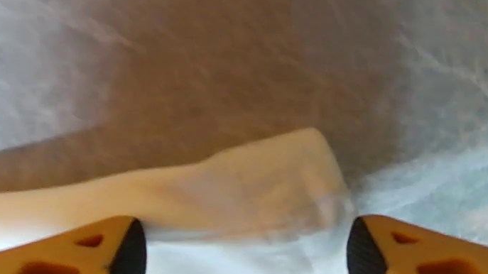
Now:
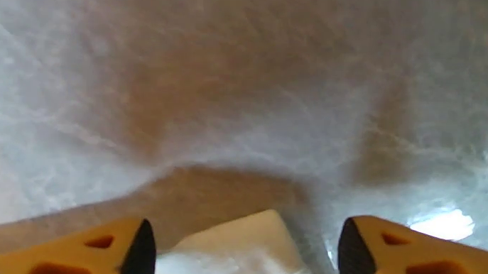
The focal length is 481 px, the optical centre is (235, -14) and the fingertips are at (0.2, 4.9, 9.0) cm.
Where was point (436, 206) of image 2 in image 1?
[454, 132]
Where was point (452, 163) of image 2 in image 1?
[472, 86]
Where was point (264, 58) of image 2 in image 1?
out of view
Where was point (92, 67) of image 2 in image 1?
out of view
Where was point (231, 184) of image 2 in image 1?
[253, 94]
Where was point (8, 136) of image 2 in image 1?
[8, 35]
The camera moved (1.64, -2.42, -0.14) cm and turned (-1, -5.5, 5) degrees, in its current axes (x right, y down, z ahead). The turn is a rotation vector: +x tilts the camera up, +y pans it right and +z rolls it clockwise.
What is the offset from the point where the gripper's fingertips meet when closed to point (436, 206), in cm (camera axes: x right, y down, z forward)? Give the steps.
In image 1: (454, 132)
Lens distortion: too large to triangulate
Depth by eye ≈ 9.7 cm
Right of the camera ≈ 4.8 cm
Down from the camera ≈ 5.2 cm
From the fingertips = (right, down, depth) - fingertips = (4.8, 5.2, 9.7) - (0.2, 4.9, 9.0) = (4.6, 0.3, 0.7) cm
Between the fingers? maybe
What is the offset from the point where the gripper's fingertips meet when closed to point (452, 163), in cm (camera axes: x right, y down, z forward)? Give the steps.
In image 1: (472, 86)
Lens distortion: too large to triangulate
Depth by eye ≈ 9.5 cm
Right of the camera ≈ 5.0 cm
Down from the camera ≈ 4.0 cm
From the fingertips = (right, down, depth) - fingertips = (5.0, 4.0, 9.5) - (0.2, 4.9, 9.0) = (4.8, -0.9, 0.5) cm
Between the fingers? maybe
